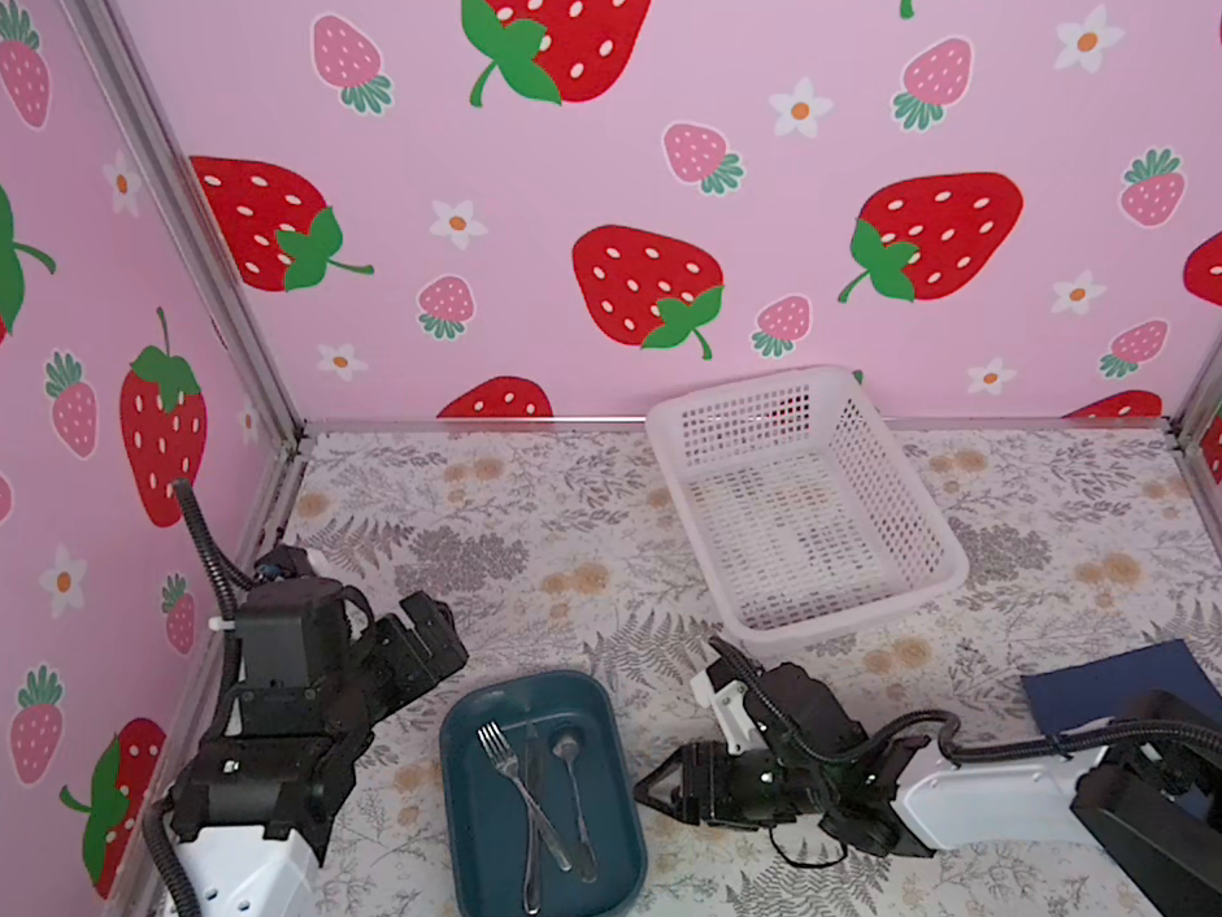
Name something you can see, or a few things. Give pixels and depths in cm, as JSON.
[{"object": "white perforated plastic basket", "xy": [804, 517], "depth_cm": 113.8}]
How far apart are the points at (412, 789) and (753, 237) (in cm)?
69.4
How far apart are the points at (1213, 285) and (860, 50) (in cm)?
53.4
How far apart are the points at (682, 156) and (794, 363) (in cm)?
30.2
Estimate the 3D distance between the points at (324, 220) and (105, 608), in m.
0.473
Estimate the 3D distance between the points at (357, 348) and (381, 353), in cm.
2.9
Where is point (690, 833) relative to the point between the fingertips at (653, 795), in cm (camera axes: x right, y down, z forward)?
3.3, 4.4, 2.9
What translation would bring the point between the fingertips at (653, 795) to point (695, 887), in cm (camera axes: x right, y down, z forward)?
3.8, 8.4, -0.1
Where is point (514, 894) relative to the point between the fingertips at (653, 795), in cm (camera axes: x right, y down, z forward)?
-12.6, 8.7, -0.8
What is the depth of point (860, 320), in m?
1.161
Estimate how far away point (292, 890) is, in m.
0.508
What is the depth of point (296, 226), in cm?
105.8
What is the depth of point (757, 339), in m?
1.184
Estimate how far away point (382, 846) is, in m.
0.893
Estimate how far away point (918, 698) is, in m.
0.996
